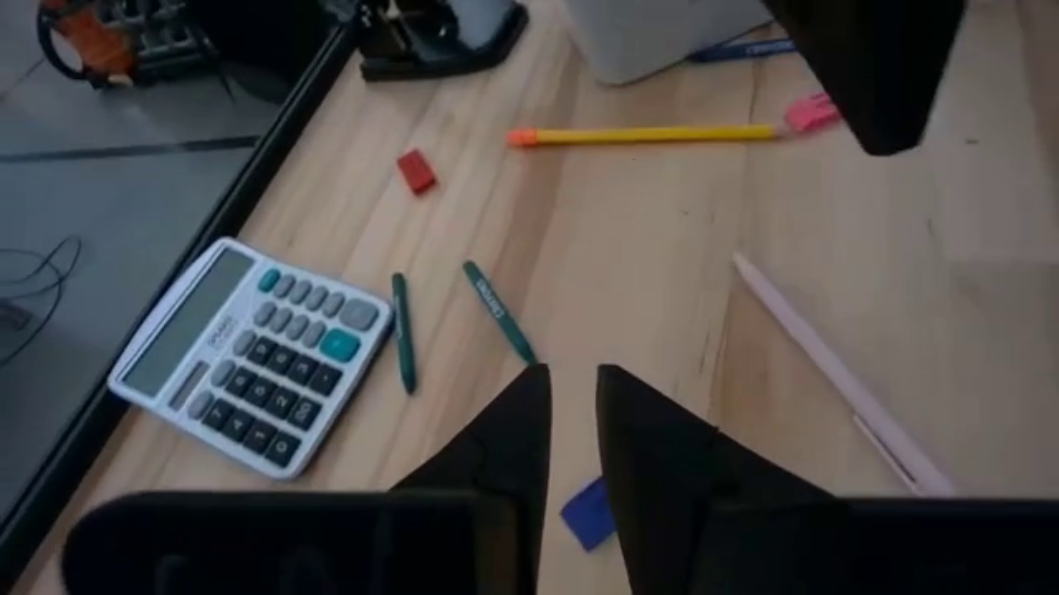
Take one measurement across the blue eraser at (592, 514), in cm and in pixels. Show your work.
Physical size ≈ 2.1 cm
Edge pixels: (577, 493), (608, 534)
Size in pixels = √((608 − 577)² + (534 − 493)²) = 51 px
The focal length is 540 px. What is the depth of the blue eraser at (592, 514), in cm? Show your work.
Distance = focal length × physical size / size in pixels = 540 × 2.1 / 51 = 22.2 cm
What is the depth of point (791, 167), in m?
0.301
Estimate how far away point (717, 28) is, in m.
0.362
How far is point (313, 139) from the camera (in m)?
0.483
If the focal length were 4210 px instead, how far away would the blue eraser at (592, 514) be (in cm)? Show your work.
Distance = focal length × physical size / size in pixels = 4210 × 2.1 / 51 = 173.4 cm
